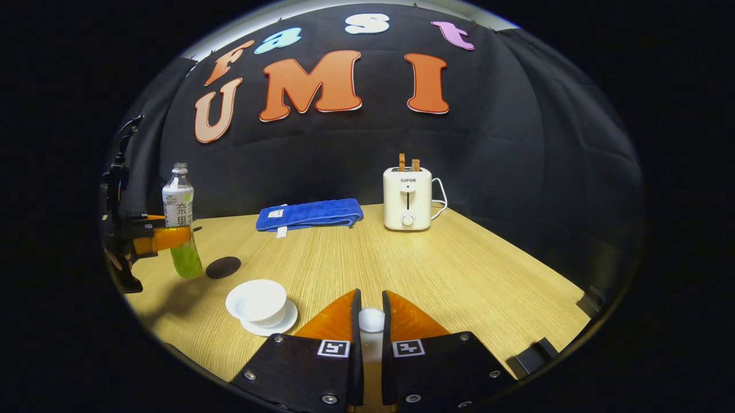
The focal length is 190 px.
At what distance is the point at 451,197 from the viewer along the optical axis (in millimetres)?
720

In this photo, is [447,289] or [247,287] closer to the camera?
[247,287]

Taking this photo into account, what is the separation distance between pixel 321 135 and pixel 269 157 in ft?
0.727

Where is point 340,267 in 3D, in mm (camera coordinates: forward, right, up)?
(326, -53, -118)

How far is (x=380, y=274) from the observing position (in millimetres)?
296

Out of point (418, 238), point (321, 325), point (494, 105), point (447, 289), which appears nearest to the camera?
point (321, 325)

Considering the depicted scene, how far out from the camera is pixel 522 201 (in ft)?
1.803

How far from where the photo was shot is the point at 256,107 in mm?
489

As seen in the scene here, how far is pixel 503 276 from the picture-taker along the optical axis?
23.0 cm

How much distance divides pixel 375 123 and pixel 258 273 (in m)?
0.610

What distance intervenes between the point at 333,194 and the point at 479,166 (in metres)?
0.600

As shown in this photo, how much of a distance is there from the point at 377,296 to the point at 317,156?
1.832ft

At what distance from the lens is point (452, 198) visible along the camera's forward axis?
723 mm

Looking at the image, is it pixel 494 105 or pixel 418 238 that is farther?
pixel 494 105

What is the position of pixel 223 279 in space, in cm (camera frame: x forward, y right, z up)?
(25.1, -28.4, -15.0)

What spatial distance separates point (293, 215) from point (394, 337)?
0.568 metres

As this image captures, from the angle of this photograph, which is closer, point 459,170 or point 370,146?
point 370,146

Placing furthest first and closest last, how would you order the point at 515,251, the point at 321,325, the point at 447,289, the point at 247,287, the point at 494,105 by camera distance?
the point at 494,105 > the point at 515,251 > the point at 447,289 > the point at 247,287 > the point at 321,325

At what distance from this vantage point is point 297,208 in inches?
24.62

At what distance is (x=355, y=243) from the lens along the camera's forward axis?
0.427 meters

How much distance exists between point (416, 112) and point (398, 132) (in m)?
0.113

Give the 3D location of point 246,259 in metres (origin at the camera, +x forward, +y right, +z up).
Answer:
(0.339, -0.279, -0.123)

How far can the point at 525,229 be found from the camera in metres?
0.564
